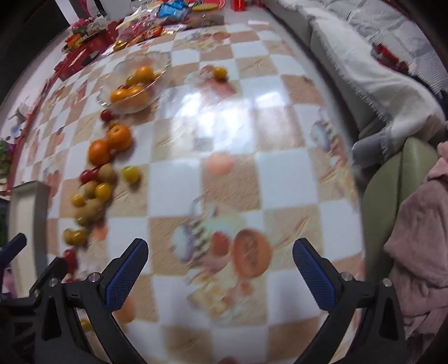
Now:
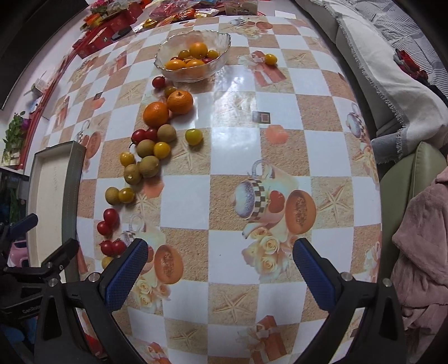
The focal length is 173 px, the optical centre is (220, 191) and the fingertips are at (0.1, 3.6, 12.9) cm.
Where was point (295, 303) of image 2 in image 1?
[256, 346]
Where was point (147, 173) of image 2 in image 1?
[92, 217]
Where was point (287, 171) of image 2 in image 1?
[233, 207]
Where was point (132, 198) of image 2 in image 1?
[84, 241]
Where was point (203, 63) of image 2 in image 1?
[144, 89]
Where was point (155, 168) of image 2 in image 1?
[97, 212]
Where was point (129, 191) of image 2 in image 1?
[80, 234]
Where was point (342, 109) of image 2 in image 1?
[306, 119]
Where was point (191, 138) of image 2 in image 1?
[128, 177]
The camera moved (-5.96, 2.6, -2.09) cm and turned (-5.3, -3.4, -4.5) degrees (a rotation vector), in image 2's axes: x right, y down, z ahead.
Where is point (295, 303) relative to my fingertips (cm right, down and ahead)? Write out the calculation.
In image 1: (256, 346)
Lens distortion: too large to triangulate
Depth by eye ≈ 17.1 cm
Right of the camera ≈ 9.7 cm
Down from the camera ≈ 14.4 cm
From the fingertips = (right, down, depth) - fingertips = (9.7, 14.4, 17.1) - (0.1, 3.6, 12.9) = (9.6, 10.8, 4.2) cm
Between the fingers? no
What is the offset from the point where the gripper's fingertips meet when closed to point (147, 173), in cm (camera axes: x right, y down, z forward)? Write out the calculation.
In image 1: (92, 217)
Lens distortion: too large to triangulate
Depth by eye ≈ 20.1 cm
Right of the camera ≈ -9.0 cm
Down from the camera ≈ -2.2 cm
From the fingertips = (right, down, depth) - fingertips = (-9.0, -2.2, 20.1) - (0.1, 3.6, 12.9) = (-9.1, -5.8, 7.2) cm
Between the fingers? no
